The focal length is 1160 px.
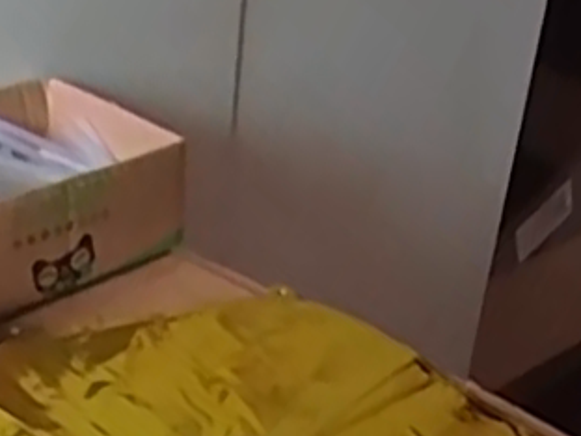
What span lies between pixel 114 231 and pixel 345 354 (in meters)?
0.155

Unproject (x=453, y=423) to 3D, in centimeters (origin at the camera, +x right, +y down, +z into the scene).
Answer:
(8.2, 10.4, 57.5)

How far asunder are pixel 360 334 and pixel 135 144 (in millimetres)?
191

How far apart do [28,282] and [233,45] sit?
1.186 ft

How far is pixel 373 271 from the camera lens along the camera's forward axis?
4.672ft

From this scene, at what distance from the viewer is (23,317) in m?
0.641

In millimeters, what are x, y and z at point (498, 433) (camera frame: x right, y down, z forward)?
(106, 109, 578)

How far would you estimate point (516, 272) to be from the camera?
5.977 feet

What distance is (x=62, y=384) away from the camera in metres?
0.576

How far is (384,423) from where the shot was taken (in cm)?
57.1

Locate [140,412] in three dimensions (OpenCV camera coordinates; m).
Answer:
(-0.073, 0.096, 0.571)

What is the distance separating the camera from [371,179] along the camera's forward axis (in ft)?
4.431

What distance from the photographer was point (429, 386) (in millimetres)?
603

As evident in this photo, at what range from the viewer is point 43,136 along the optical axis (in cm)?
75.5

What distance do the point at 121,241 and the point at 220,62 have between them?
1.008 feet

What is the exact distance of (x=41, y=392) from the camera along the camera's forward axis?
1.865 ft
